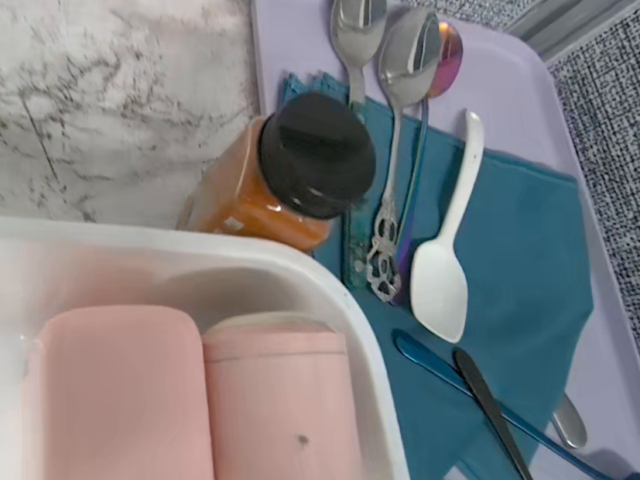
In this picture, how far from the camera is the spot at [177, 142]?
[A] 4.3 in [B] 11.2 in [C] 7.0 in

[B]

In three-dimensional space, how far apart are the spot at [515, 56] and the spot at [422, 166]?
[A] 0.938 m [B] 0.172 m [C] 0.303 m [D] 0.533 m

[B]

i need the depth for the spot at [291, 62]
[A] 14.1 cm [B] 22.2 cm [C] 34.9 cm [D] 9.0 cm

[C]

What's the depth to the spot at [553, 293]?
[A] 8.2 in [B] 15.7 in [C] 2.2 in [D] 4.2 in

[B]

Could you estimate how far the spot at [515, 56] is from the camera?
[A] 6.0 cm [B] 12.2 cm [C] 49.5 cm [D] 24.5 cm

[C]

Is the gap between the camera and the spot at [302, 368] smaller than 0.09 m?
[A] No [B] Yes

[A]

